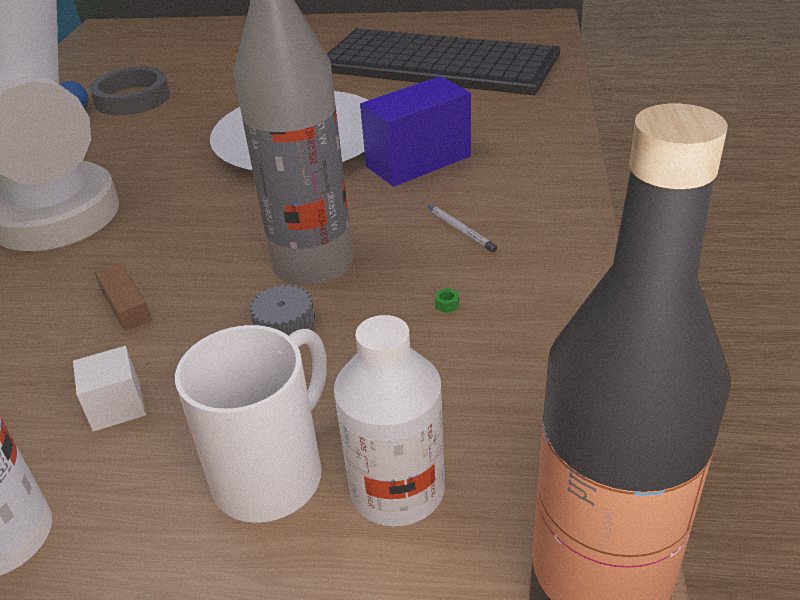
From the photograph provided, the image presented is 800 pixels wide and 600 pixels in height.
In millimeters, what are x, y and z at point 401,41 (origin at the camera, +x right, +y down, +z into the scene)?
(2, -357, 1102)

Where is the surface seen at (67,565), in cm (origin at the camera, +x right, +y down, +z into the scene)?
(-20.8, 16.6, 50.0)

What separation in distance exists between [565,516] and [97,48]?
1091 millimetres

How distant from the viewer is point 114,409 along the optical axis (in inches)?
22.95

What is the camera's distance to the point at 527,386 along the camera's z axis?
1.960ft

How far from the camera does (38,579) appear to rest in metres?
0.49

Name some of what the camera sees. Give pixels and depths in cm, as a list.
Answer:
- nut (446,300): 68.2 cm
- bottle (636,384): 31.0 cm

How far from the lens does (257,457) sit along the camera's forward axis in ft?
1.57

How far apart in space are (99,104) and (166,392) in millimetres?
545

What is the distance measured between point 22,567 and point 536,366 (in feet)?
1.24

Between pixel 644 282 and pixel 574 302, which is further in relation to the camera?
pixel 574 302

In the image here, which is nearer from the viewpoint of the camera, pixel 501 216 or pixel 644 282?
pixel 644 282

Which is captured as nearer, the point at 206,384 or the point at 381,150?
the point at 206,384

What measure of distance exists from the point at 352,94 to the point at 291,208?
1.188ft

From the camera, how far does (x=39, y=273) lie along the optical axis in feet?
2.46

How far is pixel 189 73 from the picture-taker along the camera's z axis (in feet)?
3.61

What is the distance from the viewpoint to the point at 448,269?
28.21 inches

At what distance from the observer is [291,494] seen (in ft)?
1.68
